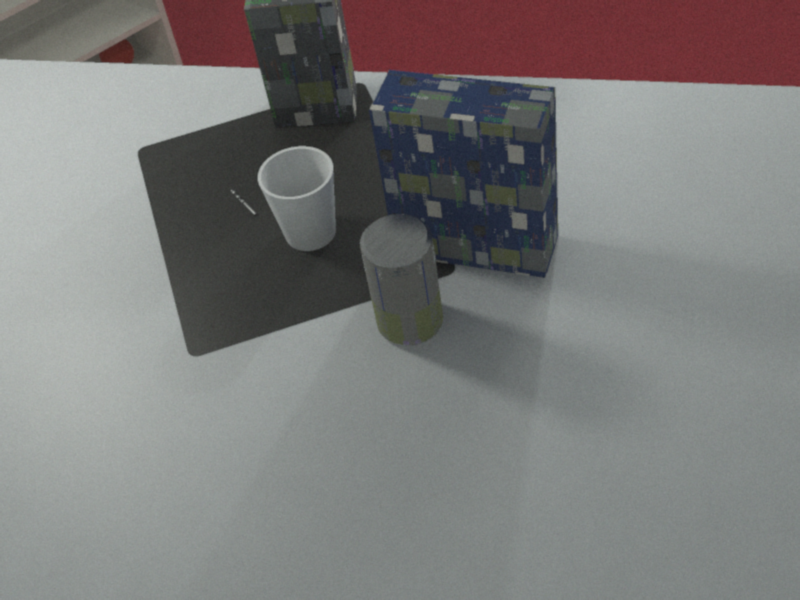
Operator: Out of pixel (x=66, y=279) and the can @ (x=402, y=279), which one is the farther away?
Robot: Pixel (x=66, y=279).
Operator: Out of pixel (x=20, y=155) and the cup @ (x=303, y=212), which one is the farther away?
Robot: Pixel (x=20, y=155).
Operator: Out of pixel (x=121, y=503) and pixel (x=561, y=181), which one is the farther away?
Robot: Pixel (x=561, y=181).
